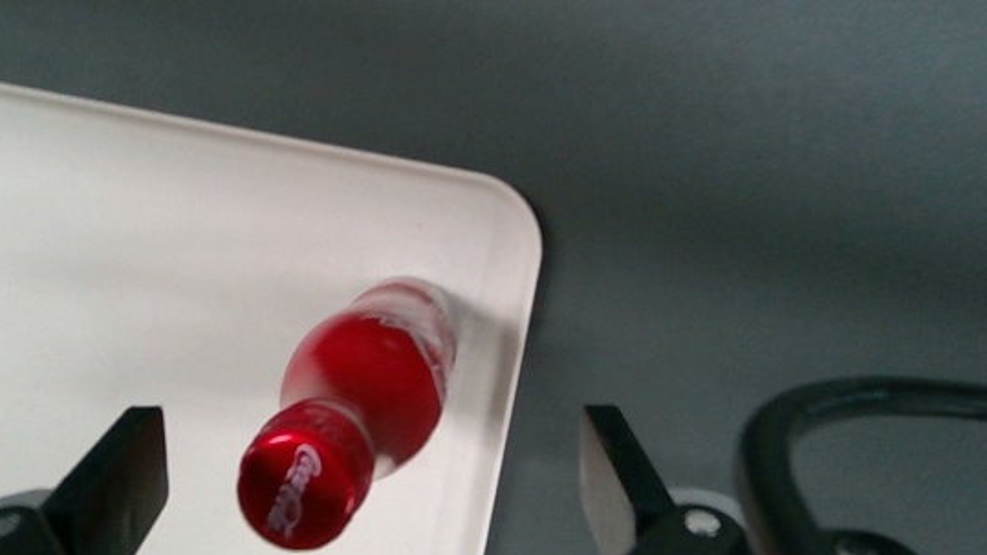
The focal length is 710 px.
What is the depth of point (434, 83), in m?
0.336
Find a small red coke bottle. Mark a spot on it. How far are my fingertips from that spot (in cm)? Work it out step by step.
Where the fingertips would meet: pixel (365, 419), depth: about 15.5 cm
Small red coke bottle: pixel (361, 394), depth: about 20.1 cm
Forward = object depth - fingertip depth = 20.1 - 15.5 = 4.6 cm
Right of the fingertips: about -0.4 cm
Down from the fingertips: about 0.9 cm
Distance = sqrt(forward^2 + right^2 + down^2) = sqrt(4.6^2 + (-0.4)^2 + 0.9^2) = 4.7 cm
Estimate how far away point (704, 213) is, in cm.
32.2
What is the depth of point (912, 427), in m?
0.311
